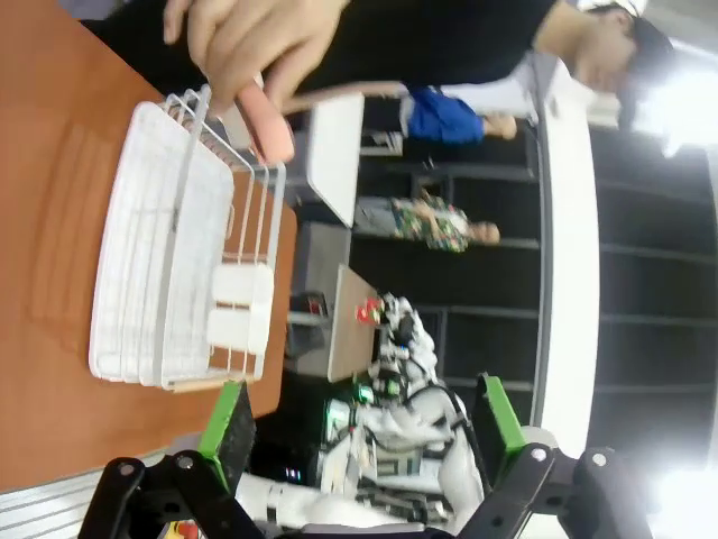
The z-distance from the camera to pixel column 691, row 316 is 3658 millimetres.
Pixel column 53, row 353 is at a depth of 408 millimetres.
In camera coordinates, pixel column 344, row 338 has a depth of 2199 millimetres.
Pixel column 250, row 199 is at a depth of 908 millimetres.
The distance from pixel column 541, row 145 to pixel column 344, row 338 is 3794 millimetres.
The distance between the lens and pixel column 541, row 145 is 4486 millimetres.
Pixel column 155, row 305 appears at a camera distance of 618 millimetres.
